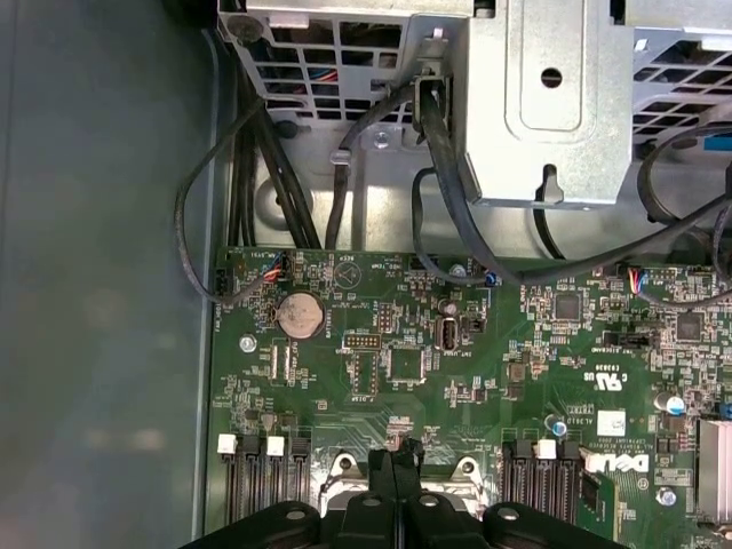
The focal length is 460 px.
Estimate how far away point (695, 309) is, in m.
0.211
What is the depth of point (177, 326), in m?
0.172
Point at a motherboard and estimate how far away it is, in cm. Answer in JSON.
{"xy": [388, 367], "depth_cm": 20.8}
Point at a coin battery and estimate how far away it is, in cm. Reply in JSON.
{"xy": [301, 310], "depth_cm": 20.2}
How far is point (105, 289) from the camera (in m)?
0.120
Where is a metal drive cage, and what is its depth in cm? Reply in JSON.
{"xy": [550, 104], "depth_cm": 12.9}
